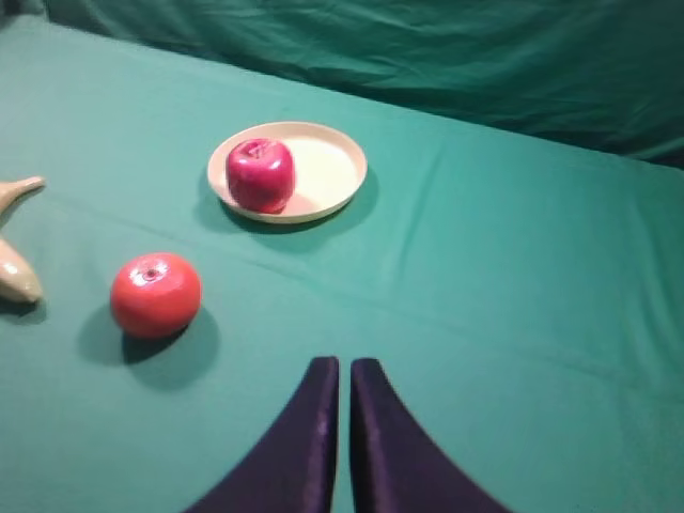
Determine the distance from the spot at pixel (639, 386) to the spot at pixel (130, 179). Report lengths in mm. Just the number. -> 565
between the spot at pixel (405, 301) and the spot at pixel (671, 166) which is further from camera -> spot at pixel (671, 166)
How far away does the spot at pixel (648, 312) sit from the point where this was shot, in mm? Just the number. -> 506
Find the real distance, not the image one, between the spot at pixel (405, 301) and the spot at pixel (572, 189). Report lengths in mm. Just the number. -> 279
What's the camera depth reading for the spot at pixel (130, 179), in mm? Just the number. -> 625
